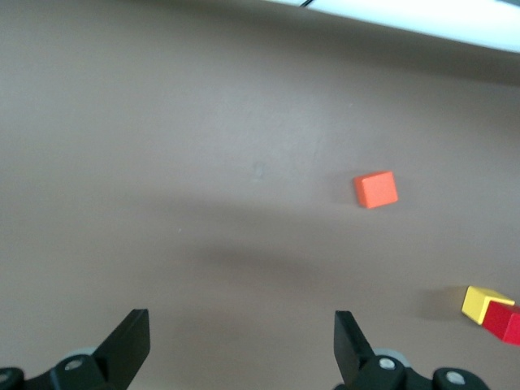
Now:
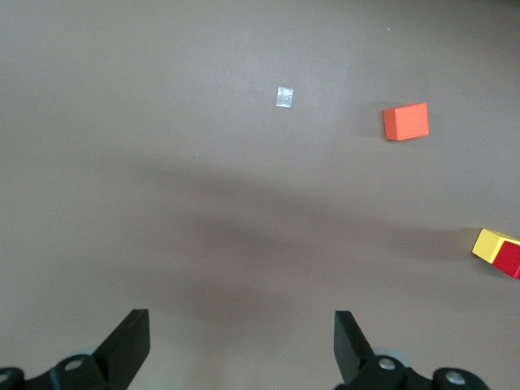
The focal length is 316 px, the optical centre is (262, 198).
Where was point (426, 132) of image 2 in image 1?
[396, 199]
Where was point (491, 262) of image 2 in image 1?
[480, 322]
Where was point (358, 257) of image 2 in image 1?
hidden
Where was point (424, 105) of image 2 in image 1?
[391, 173]
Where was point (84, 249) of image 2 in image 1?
[74, 326]
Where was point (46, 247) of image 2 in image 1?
[36, 326]
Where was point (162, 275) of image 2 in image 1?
[150, 349]
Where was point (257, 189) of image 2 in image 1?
[238, 260]
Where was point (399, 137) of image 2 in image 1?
[372, 204]
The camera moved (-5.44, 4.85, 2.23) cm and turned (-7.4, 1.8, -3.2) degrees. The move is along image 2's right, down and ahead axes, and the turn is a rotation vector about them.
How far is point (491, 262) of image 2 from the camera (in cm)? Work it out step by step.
In image 1: (480, 322)
Lens distortion: small
Without the rotation = (480, 322) rotated by (7.4, -1.8, 3.2) degrees = (451, 286)
Disparity in x = 451 - 491 = -40 px
Pixels from centre = 451 - 262 = 189 px
Depth = (focal length × move right - pixels from centre × move ahead) / disparity = (316 × (-5.44) - 189 × 2.23) / (-40) = (-1719.04 - 421.47) / (-40) = -2140.51 / (-40) = 53.5 cm
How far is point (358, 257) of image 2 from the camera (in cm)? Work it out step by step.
In image 1: hidden, so can't triangulate
Estimated depth ≈ 58.0 cm
